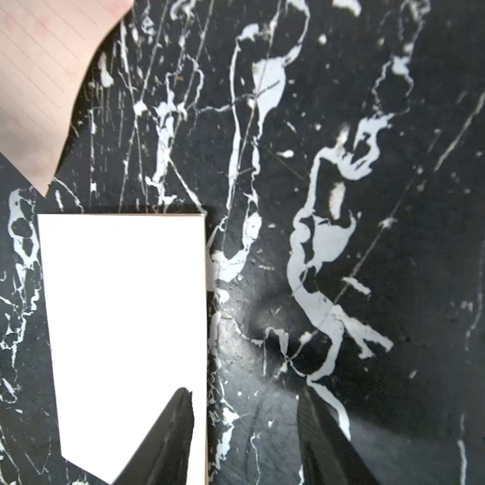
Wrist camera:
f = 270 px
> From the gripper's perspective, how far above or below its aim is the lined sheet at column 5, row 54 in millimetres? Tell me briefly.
Offset is 109 millimetres up.
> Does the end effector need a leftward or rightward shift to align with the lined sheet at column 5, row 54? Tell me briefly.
left
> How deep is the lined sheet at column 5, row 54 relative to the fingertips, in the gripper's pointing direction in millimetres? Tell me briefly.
Something like 111 millimetres.
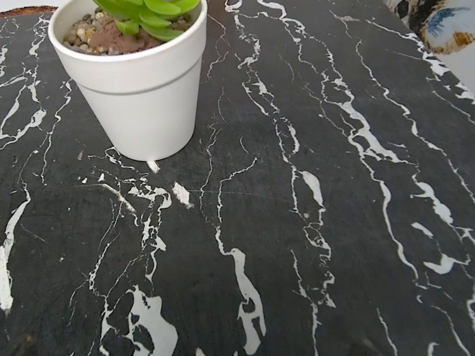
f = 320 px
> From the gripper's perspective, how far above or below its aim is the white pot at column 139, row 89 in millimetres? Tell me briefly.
Offset is 47 millimetres up.
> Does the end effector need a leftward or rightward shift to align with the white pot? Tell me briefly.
left
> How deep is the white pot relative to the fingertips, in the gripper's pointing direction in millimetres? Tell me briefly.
Something like 111 millimetres.
